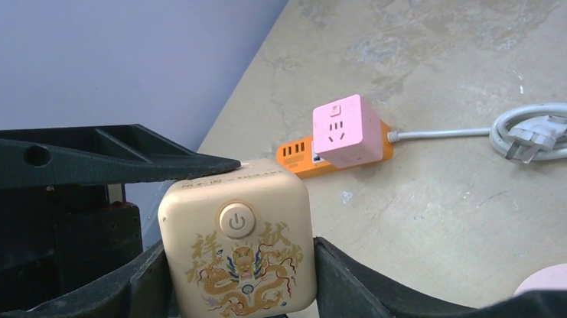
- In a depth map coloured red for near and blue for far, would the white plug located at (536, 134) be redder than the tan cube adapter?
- No.
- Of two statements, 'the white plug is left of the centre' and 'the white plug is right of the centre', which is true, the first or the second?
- The second.
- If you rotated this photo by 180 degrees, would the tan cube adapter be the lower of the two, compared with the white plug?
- No.
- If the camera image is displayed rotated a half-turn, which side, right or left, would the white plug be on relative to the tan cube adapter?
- Left.
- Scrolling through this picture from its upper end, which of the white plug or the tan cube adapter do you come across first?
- The white plug.
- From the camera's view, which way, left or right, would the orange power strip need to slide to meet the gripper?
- Left.
